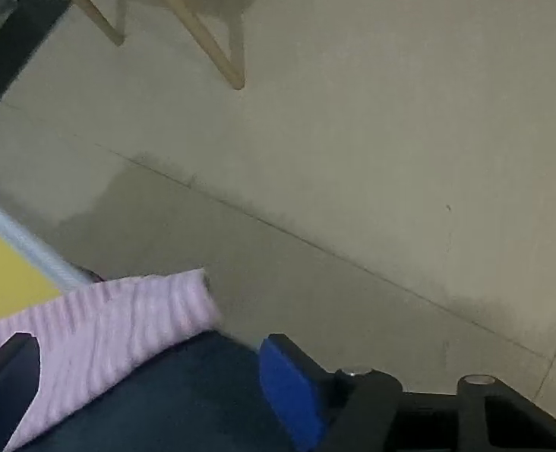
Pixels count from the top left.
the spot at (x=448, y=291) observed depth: 103.3 centimetres
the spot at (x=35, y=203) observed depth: 143.5 centimetres
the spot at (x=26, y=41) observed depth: 177.3 centimetres
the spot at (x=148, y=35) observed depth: 156.9 centimetres
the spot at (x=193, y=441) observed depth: 20.7 centimetres
